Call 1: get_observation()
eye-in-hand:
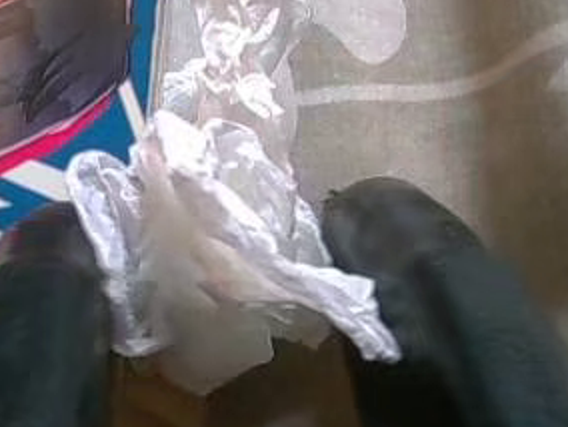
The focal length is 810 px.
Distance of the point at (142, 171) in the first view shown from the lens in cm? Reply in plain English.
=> Its depth is about 10.5cm.
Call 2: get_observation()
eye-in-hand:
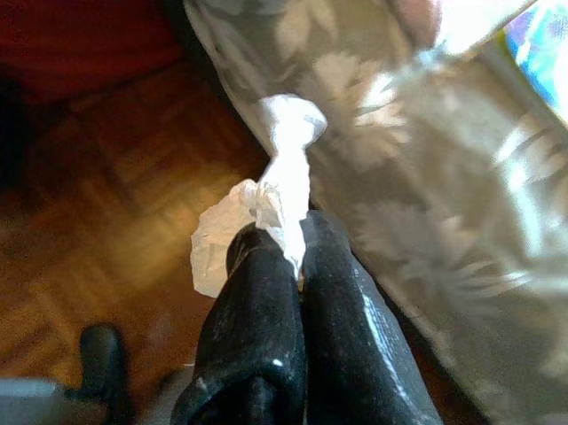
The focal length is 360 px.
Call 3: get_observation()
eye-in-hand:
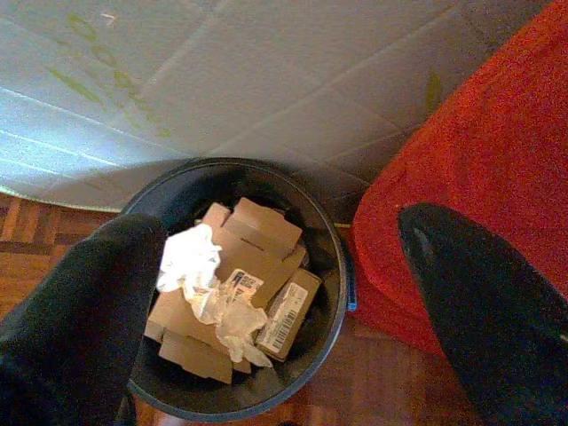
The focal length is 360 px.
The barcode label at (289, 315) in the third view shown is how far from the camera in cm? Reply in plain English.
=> Somewhere near 51.3cm.
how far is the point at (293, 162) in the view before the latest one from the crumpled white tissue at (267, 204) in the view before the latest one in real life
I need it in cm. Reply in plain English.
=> Just about 1.6cm.
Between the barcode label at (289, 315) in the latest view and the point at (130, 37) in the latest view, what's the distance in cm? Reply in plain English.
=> Around 40.1cm.
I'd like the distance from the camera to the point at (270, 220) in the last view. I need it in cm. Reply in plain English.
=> Maybe 52.0cm.
